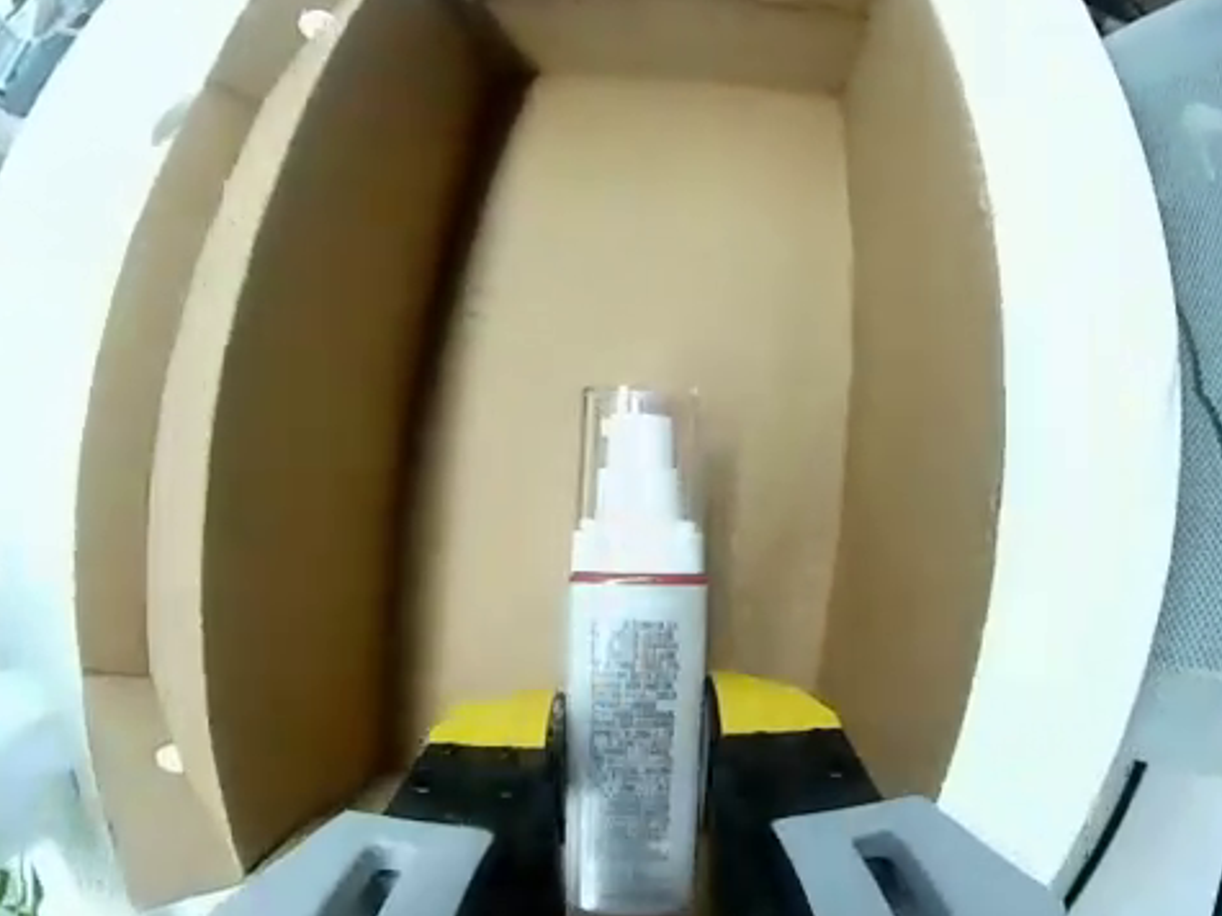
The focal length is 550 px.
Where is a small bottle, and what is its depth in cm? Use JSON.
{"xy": [636, 621], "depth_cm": 10.4}
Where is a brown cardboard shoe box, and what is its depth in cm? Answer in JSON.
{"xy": [580, 147], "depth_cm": 18.2}
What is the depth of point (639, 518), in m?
0.111
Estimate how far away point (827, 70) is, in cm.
16.0
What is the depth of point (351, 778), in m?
0.142
